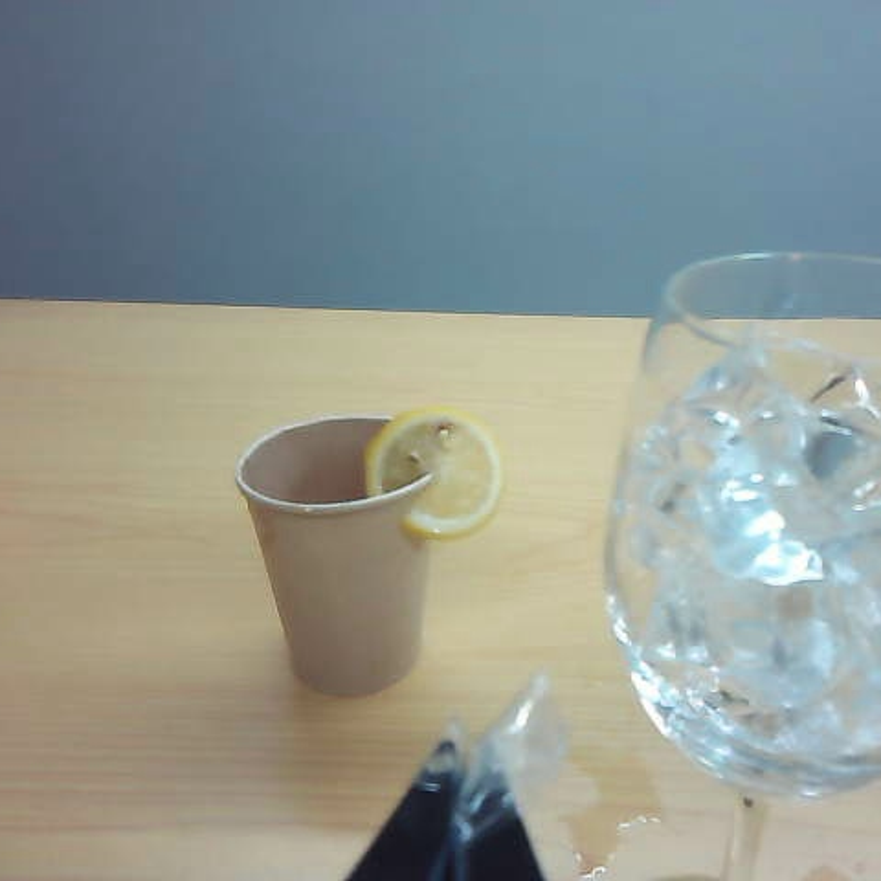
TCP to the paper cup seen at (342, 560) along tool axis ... 170 mm
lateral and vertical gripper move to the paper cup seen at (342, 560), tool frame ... 63 mm to the left, 98 mm down
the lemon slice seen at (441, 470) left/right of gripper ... left
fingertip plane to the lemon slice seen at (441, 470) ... 194 mm
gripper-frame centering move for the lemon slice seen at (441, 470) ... 30 mm to the left, 76 mm down
